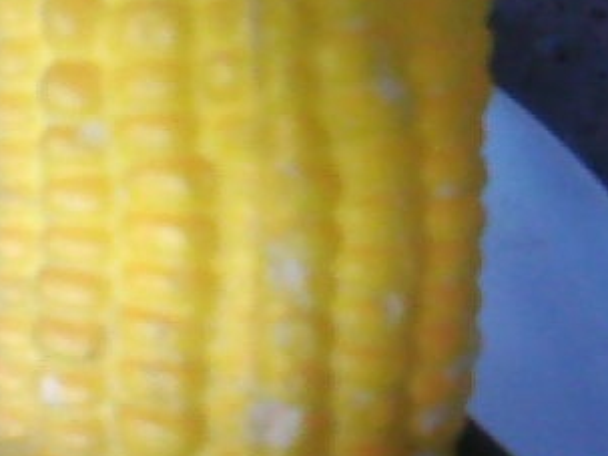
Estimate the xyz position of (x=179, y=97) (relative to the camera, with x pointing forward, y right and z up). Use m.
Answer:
(0.077, -0.010, 0.010)

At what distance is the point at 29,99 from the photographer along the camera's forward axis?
81mm

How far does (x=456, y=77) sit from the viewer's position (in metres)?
0.086

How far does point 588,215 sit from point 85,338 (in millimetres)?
91

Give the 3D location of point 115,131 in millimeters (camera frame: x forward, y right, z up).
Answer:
(78, -15, 8)

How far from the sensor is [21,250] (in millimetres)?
81

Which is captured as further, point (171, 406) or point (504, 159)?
point (504, 159)

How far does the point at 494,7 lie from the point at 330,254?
9.9 centimetres

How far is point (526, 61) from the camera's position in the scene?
0.165 meters

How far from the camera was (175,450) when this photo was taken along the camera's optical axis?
0.252ft

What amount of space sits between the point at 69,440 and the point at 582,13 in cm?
11.8

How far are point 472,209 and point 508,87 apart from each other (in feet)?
0.272

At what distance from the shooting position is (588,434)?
0.159 m

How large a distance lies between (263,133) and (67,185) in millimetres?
17

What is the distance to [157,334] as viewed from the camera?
0.252 feet

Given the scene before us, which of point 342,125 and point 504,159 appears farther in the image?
point 504,159

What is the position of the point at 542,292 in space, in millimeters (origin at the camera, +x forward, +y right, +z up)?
(157, 36, -10)

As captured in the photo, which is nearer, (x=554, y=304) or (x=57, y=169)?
(x=57, y=169)

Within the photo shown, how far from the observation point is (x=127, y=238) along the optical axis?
7.8cm

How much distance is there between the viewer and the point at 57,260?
0.080 meters
